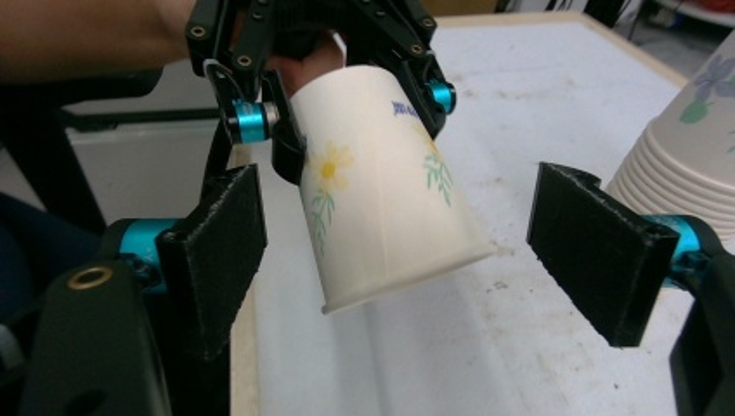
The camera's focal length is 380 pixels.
> Can you tell how far the cup at [382, 182] is from the camera (metres)? Format: JSON
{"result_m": 0.120}
> How far is the surface at [503, 328] from where the picture was taken (metres)? Format: JSON
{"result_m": 0.235}
> Nearer to camera: the surface at [342, 101], or the surface at [172, 136]? Format: JSON
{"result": "surface at [342, 101]"}
> Can you tell how far the surface at [406, 132] is from the camera (metres)? Format: JSON
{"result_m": 0.132}
> i need the depth for the surface at [529, 357]
In metres, please. Format: JSON
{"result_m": 0.223}
> Please tell me the depth of the surface at [196, 134] as seen from the camera. In metres, please. Format: JSON
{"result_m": 1.359}
> What distance is the surface at [687, 163] from the camera at (metres)? Format: JSON
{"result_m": 0.193}
